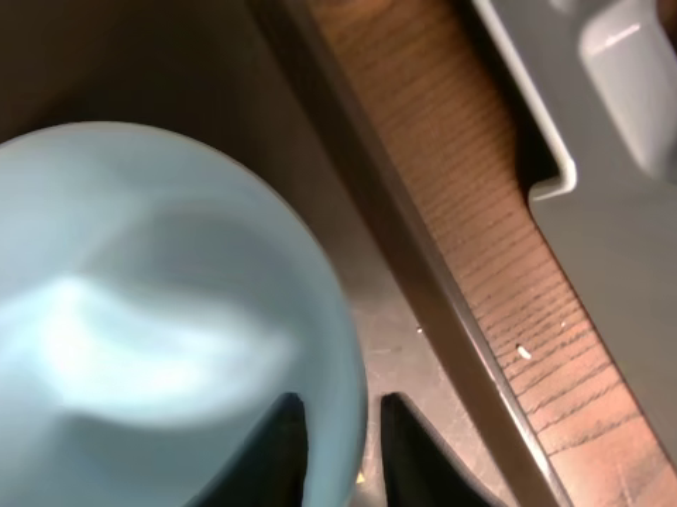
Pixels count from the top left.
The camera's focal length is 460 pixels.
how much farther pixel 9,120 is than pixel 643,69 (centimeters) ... 4.9
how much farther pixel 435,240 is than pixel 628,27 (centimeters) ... 6.3
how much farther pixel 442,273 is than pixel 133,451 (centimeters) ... 2.8
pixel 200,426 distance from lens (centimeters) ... 13.5
